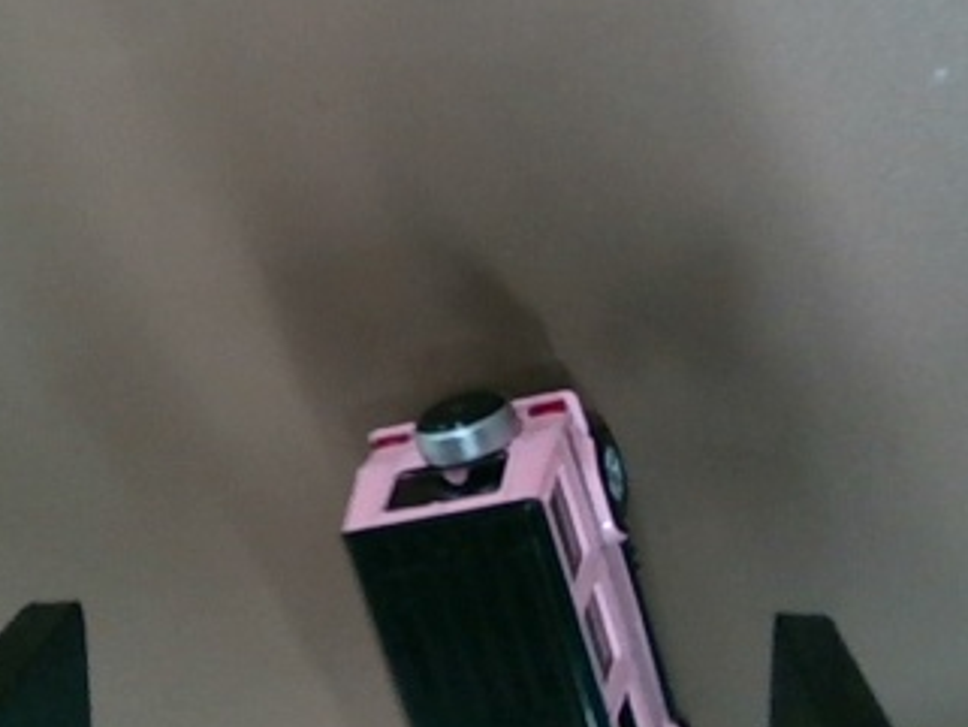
Input: What's the sideways correction so the jaws line up with the jeep at [423, 668] in centimetres?
Output: 0.6 cm to the left
Input: Tell me the up/down offset of the jeep at [423, 668] relative to the end effector's line of sight in the wrist image. Report lengths in centimetres.
Output: 3.0 cm down
Input: What is the forward (approach-axis) distance from the jaw tips to the jeep at [423, 668] in centimetres?
Output: Around 4.9 cm
